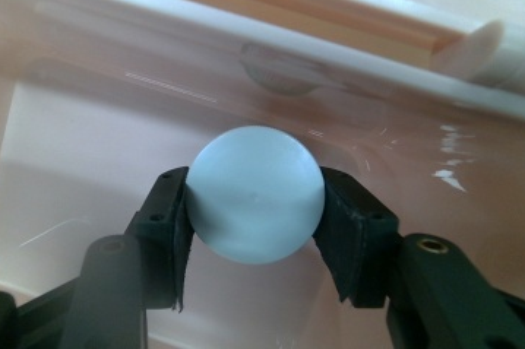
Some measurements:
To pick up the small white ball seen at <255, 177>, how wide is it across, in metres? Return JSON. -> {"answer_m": 0.039}
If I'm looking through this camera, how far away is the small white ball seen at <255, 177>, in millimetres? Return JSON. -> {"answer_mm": 89}
